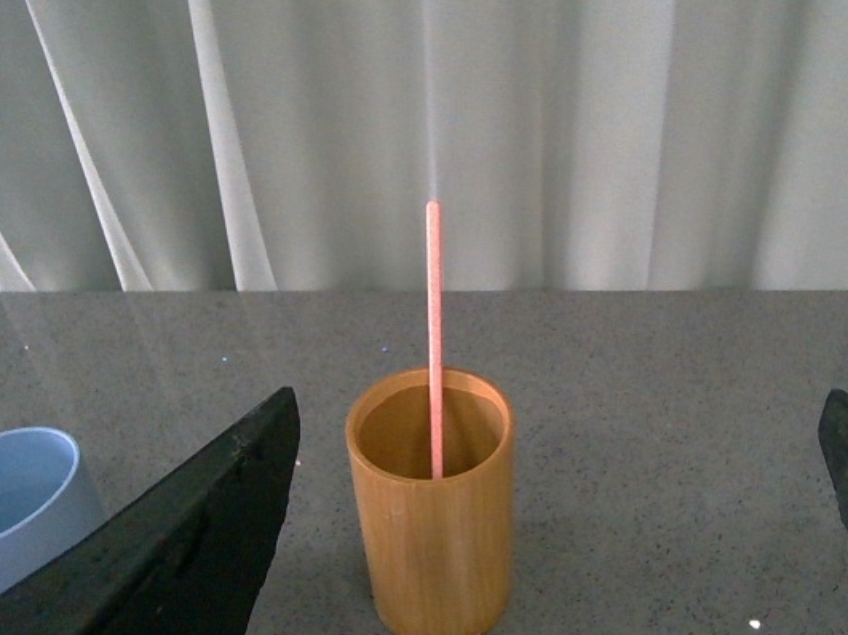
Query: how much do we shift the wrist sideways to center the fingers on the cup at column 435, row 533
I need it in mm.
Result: 35 mm left
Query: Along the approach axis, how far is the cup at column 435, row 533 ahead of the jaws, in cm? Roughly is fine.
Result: Around 12 cm
